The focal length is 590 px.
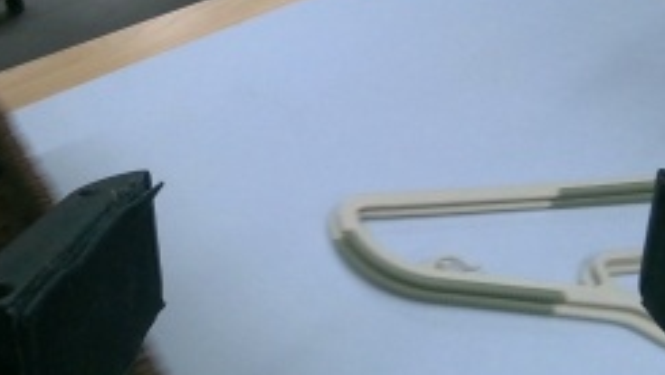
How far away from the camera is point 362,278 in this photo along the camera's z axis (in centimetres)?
32.1

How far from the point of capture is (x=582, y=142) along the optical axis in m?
0.401

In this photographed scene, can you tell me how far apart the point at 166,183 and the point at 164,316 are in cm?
10.0

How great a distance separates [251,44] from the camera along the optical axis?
494mm

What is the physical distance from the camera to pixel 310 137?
0.407 m

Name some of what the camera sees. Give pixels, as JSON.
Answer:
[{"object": "table hanger", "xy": [470, 289]}]

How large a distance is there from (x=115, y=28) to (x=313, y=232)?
1574 millimetres

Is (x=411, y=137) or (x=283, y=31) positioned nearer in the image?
(x=411, y=137)

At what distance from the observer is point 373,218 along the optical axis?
354 millimetres

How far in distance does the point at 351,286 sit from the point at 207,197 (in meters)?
0.111

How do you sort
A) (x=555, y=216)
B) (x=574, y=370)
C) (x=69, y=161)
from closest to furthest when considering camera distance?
1. (x=574, y=370)
2. (x=555, y=216)
3. (x=69, y=161)

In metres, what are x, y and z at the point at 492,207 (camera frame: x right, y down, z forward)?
(0.097, 0.012, 0.357)

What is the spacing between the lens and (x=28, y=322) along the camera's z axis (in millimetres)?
63

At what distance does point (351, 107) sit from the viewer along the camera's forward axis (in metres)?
0.432

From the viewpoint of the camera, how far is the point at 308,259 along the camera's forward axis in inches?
13.02

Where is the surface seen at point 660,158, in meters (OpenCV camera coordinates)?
(0.219, -0.019, 0.388)

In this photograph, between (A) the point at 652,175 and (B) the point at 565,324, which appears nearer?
(B) the point at 565,324

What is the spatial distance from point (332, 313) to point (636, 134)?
257 mm
